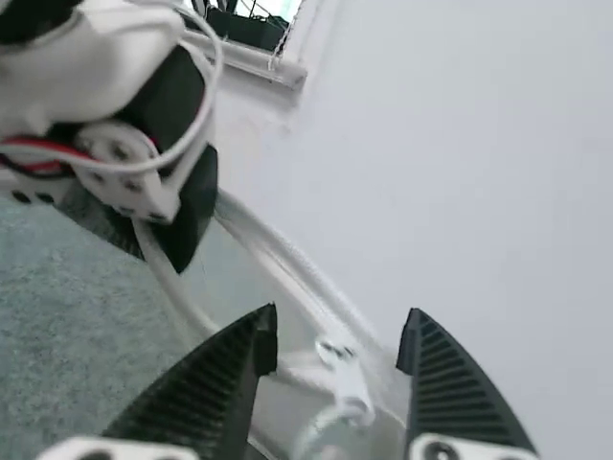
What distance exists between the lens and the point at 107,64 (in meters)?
0.113

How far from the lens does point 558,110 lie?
0.394 metres

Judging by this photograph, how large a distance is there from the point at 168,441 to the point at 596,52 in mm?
447

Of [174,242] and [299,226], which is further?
[299,226]

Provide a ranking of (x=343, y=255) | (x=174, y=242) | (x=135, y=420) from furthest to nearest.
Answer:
(x=343, y=255) → (x=174, y=242) → (x=135, y=420)

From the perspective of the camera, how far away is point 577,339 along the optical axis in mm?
391

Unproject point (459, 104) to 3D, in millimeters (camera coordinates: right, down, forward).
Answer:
(149, -129, 446)

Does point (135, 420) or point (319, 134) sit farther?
point (319, 134)

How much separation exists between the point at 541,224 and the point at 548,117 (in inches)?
3.89

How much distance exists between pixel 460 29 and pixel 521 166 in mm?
157

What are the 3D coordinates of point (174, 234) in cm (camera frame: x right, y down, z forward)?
(-5.2, 0.1, 16.0)

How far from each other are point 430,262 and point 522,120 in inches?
6.53

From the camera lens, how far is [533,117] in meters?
0.406

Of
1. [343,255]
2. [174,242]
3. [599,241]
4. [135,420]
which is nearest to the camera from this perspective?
[135,420]

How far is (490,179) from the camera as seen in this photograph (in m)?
0.430

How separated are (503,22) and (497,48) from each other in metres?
0.025

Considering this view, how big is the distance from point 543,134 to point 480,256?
0.128m

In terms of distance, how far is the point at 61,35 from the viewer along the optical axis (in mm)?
110

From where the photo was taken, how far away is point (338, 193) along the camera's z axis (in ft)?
1.746

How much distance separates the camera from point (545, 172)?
40.2cm

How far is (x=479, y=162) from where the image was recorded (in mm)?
436

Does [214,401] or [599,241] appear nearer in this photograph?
[214,401]

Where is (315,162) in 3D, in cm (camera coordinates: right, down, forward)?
(0.1, -8.7, 55.0)
